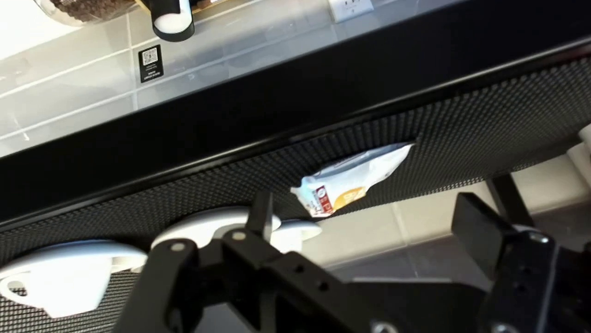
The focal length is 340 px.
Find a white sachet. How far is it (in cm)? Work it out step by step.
Position in the image: (358, 178)
Opposite edges: (300, 203), (406, 156)
Apparent size = √((406 - 300)² + (203 - 156)²) = 116 px
True size ≈ 8.1 cm
Distance from the camera = focal length × true size / apparent size = 340 × 8.1 / 116 = 23.7 cm
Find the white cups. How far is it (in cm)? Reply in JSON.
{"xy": [75, 286], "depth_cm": 28.3}
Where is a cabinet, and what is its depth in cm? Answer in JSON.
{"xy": [277, 99], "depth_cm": 19.5}
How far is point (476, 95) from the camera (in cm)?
19.2
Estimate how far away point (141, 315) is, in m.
0.080
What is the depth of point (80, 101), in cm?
69.3
